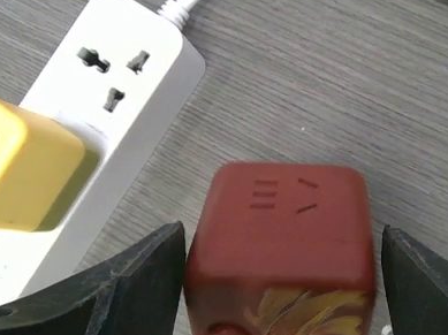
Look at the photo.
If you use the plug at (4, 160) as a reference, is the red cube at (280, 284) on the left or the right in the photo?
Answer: right
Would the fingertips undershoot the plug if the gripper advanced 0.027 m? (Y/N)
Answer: N.
